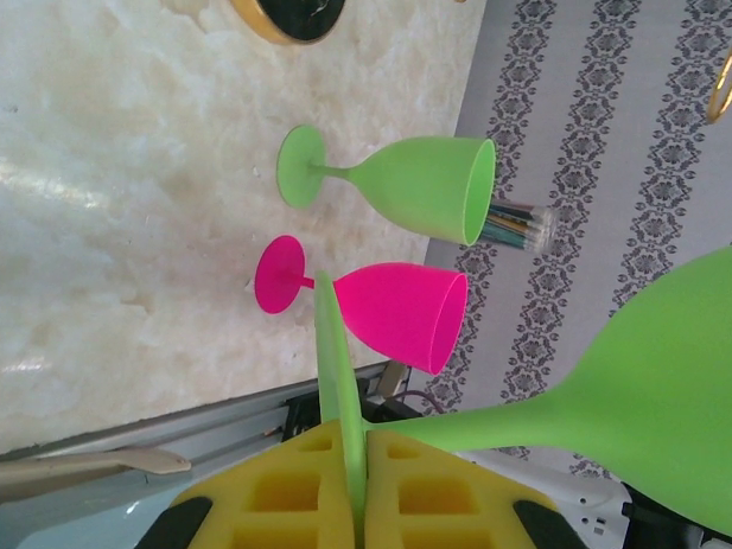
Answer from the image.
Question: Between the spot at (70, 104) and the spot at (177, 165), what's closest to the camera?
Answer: spot at (70, 104)

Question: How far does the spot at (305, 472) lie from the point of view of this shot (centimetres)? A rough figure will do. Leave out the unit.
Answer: 7

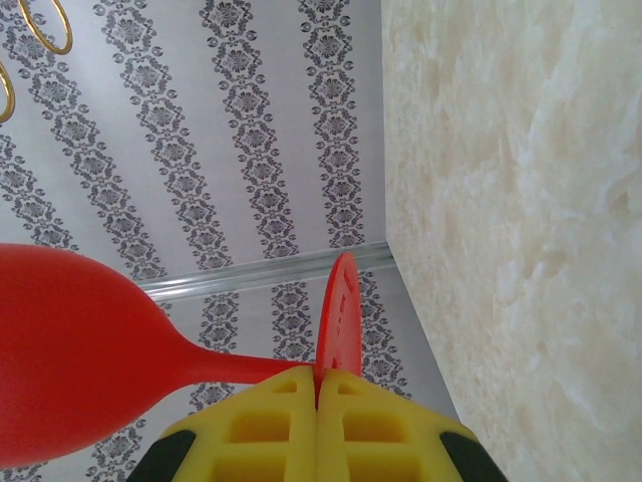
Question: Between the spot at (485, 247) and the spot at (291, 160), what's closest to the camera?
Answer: spot at (485, 247)

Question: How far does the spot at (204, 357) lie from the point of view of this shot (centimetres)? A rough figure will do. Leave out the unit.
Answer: 13

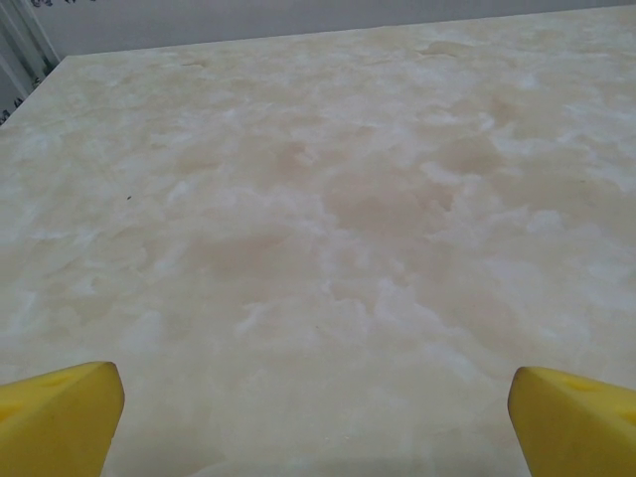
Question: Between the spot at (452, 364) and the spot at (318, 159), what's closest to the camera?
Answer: spot at (452, 364)

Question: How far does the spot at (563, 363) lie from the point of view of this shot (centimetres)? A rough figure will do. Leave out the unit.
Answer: 15

